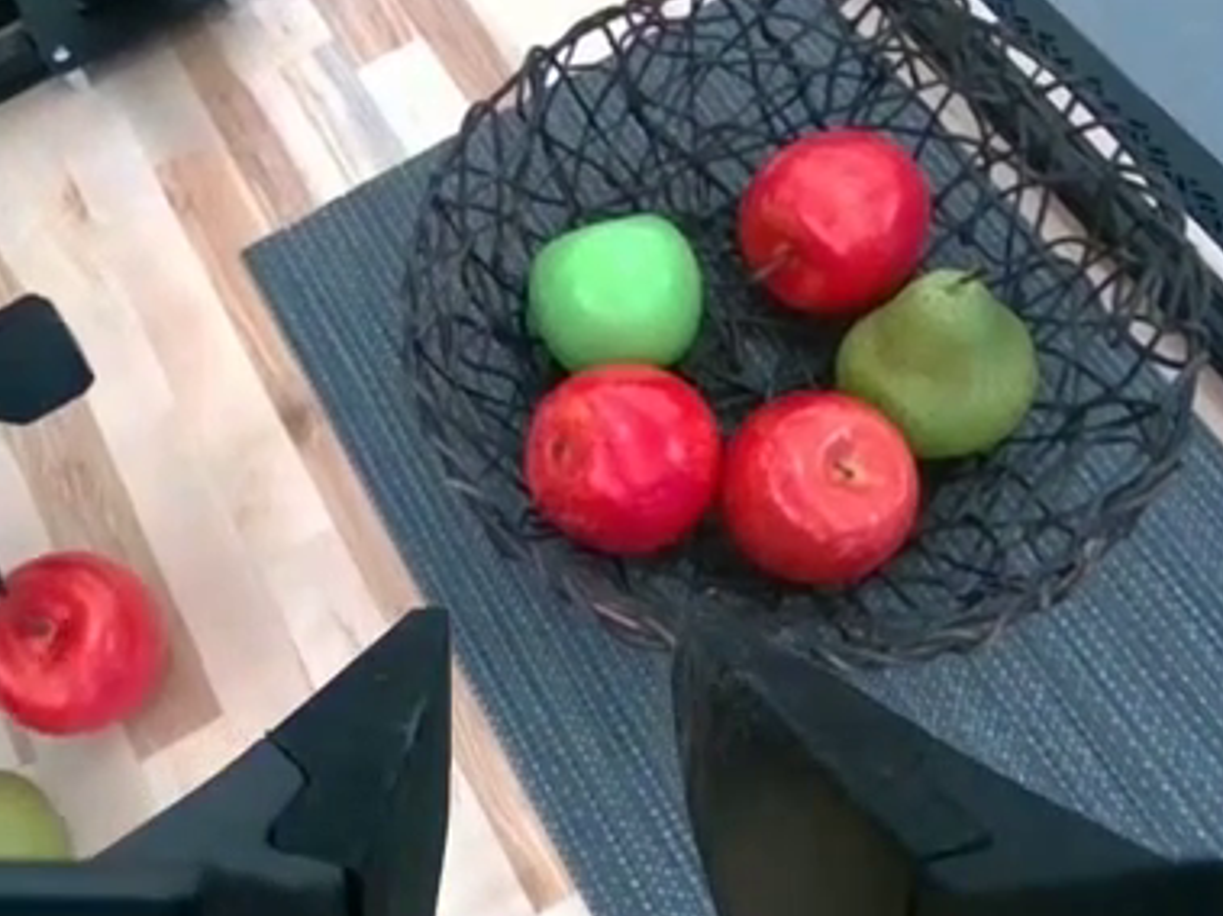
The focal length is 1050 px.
- In terms of depth, which comes first from the camera: the red apple at pixel (821, 469) or the basket at pixel (640, 114)? Use a full sentence.
- Measured from the camera, the closer of the red apple at pixel (821, 469) and the basket at pixel (640, 114) is the red apple.
- Would the red apple at pixel (821, 469) go between two walls 7 inches apart?
- Yes.
